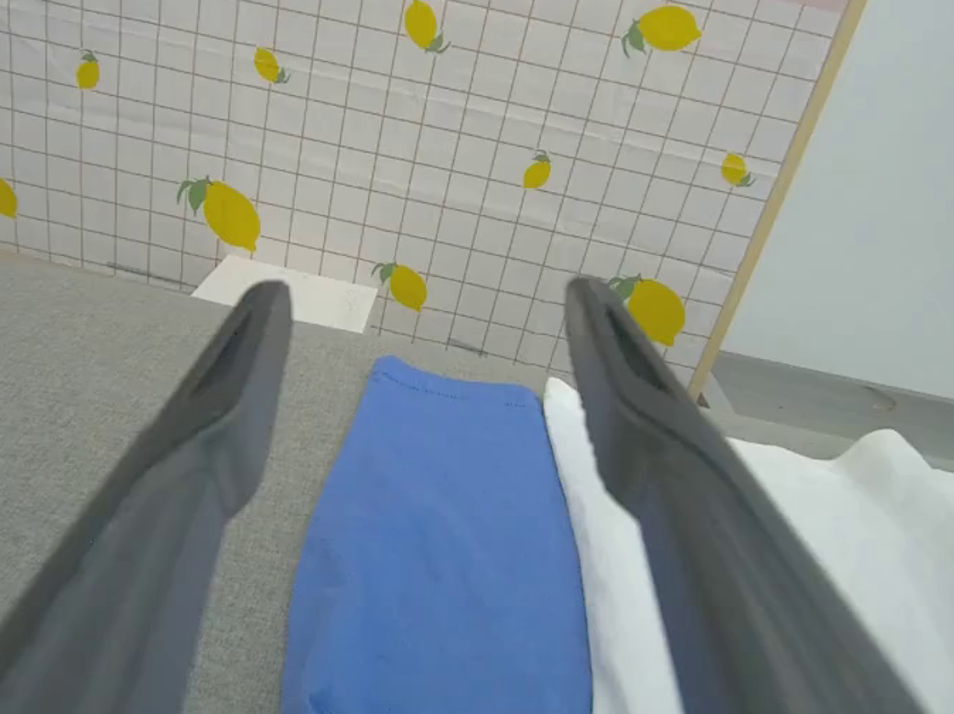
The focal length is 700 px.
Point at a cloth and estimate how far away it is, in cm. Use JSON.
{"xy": [436, 665], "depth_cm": 24.6}
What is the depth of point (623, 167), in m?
0.883
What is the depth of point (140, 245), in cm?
101.8
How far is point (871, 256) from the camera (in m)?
1.086
